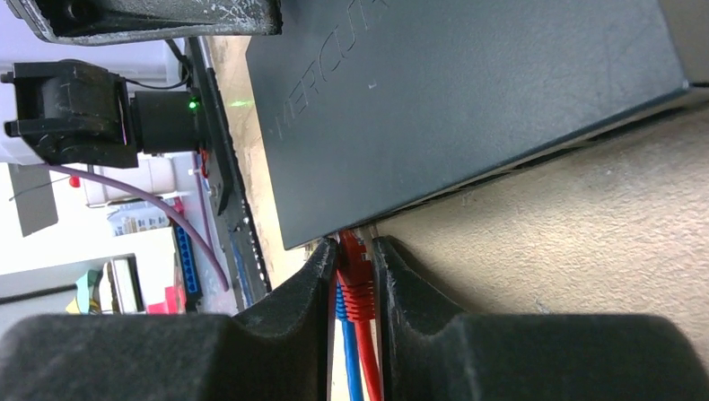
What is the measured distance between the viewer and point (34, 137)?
314mm

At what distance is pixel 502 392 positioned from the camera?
0.030 metres

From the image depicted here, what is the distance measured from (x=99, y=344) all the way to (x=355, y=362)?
122mm

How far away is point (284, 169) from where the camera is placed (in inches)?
6.46

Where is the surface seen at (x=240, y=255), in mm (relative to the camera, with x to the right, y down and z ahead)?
(-110, 53, 377)

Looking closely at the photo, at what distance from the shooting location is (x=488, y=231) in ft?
0.342

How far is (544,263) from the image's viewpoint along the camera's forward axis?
9.1 centimetres

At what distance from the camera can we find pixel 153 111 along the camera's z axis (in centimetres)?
37.3

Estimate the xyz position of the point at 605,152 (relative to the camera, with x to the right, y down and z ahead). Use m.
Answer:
(0.049, -0.009, 0.075)

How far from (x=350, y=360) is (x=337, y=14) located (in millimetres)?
116

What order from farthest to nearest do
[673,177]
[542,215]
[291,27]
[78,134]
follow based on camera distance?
[78,134] > [291,27] > [542,215] > [673,177]

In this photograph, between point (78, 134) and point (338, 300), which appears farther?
point (78, 134)

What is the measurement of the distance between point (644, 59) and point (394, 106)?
54 millimetres

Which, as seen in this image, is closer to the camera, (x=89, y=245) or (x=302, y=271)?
(x=302, y=271)

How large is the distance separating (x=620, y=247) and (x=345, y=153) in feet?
0.241

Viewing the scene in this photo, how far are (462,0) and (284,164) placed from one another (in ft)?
0.353

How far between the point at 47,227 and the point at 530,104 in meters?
1.493

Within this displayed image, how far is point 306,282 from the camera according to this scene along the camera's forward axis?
0.317 feet

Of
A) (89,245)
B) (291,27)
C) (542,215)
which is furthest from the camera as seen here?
(89,245)

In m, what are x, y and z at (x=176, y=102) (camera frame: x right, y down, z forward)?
(-0.175, -0.096, 0.385)

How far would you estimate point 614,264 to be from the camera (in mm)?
77

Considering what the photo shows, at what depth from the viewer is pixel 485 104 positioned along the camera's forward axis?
69mm
